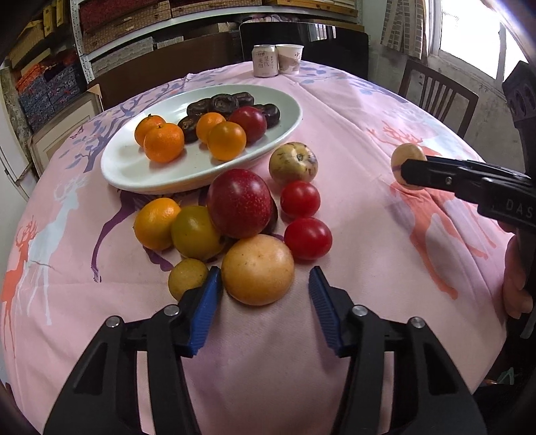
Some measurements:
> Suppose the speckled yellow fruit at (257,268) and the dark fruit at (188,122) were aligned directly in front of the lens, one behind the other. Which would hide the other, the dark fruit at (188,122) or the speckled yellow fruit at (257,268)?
the speckled yellow fruit
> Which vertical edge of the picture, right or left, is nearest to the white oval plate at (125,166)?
left
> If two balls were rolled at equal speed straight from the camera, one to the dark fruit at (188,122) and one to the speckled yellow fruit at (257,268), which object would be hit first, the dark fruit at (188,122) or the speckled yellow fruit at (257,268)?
the speckled yellow fruit
